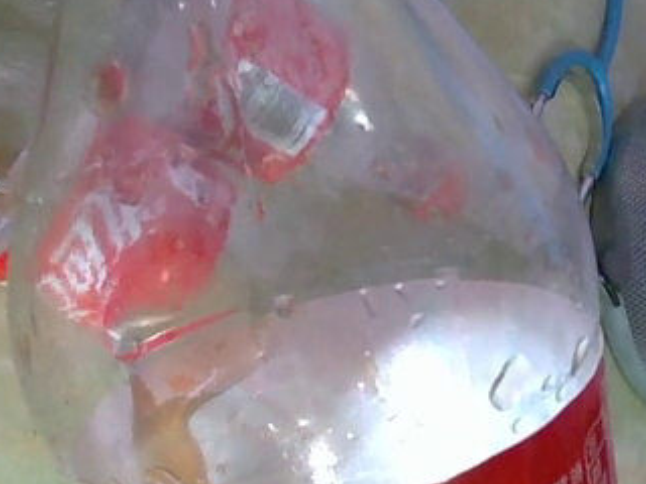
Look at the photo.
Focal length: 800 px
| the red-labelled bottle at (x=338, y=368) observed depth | 3 inches. |
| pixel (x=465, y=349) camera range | 3 inches. |
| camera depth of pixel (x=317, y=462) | 3 inches. |
